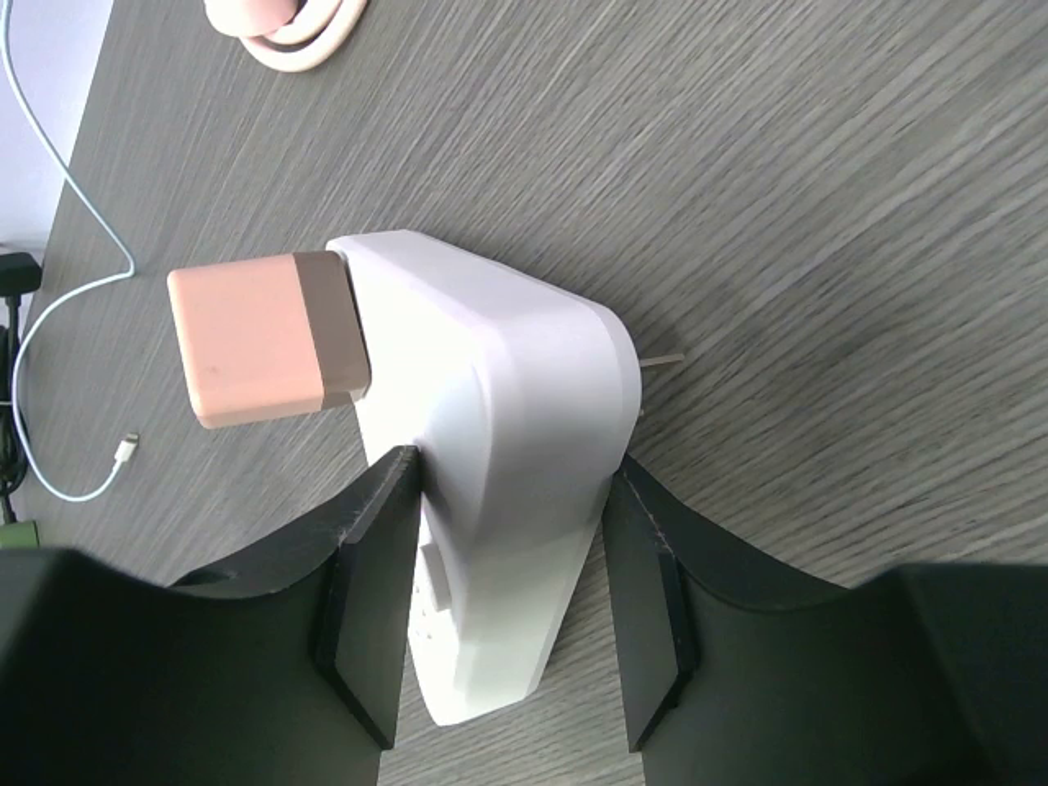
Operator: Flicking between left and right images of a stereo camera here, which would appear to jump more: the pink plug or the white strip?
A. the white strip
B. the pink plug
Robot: A. the white strip
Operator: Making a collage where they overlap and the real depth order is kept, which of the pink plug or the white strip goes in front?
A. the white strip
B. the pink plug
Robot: A. the white strip
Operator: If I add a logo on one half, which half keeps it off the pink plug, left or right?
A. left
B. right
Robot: B. right
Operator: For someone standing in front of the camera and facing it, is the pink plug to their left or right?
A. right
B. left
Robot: A. right
